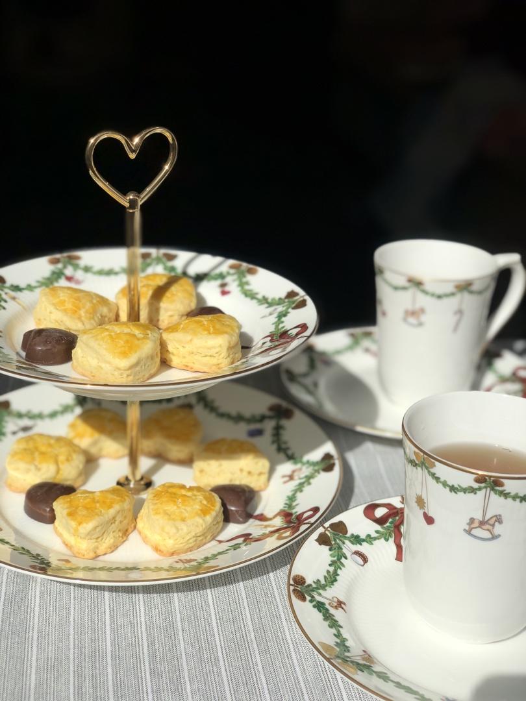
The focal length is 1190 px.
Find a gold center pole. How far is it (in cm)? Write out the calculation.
Pixel: (132, 267)
Endpoints: (135, 135), (135, 491)
Size in the image = 491 − 135 = 356 px
Actual size ≈ 22.8 cm
Depth = focal length × actual size ÷ size in the image = 1190 × 22.8 ÷ 356 = 76.2 cm
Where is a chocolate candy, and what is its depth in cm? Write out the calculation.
Pixel: (49, 345)
Endpoints: (22, 345), (76, 344)
Size in the image = √((76 − 22)² + (345 − 344)²) = 54 px
Actual size ≈ 3.3 cm
Depth = focal length × actual size ÷ size in the image = 1190 × 3.3 ÷ 54 = 72.7 cm
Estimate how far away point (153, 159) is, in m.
0.760
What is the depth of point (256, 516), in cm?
78.9
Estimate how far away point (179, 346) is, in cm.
73.8
